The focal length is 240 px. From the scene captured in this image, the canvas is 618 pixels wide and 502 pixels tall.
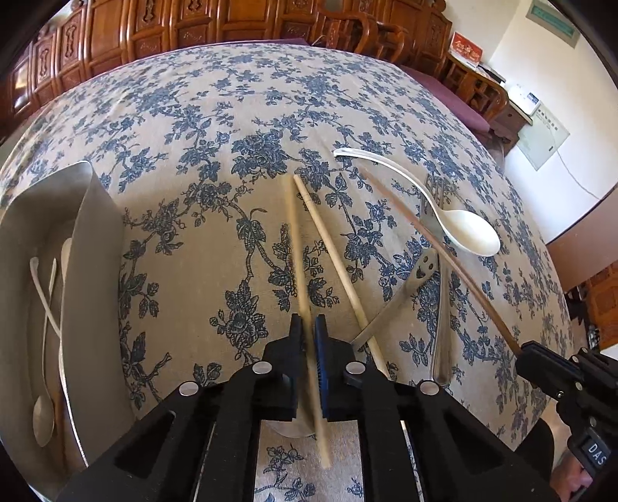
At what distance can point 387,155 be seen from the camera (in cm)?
22.1

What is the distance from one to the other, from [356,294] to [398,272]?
0.040 m

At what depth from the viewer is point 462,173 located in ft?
0.817

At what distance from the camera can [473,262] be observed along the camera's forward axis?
0.600 feet

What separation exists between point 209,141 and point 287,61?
0.290 meters

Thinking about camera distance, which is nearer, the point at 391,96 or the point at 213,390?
the point at 213,390

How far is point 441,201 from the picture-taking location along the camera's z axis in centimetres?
20.7

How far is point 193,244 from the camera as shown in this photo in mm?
140

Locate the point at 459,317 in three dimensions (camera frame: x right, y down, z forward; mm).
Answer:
(118, 42, 155)

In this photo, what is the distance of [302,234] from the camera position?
0.158 m

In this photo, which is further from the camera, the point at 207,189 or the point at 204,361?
the point at 207,189

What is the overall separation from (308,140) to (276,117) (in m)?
0.050

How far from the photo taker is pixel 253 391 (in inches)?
2.63

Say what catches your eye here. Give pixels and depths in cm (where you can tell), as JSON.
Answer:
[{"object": "metal spoon", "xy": [413, 282], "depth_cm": 15.5}, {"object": "pale wooden chopstick", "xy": [295, 247], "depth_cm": 15.2}, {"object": "metal tray", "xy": [92, 270]}]

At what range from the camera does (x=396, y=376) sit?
0.420 ft

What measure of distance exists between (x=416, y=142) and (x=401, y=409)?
0.958ft

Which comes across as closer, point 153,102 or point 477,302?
point 477,302

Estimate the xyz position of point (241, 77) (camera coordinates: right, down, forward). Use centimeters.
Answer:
(-9.6, -26.8, 25.6)
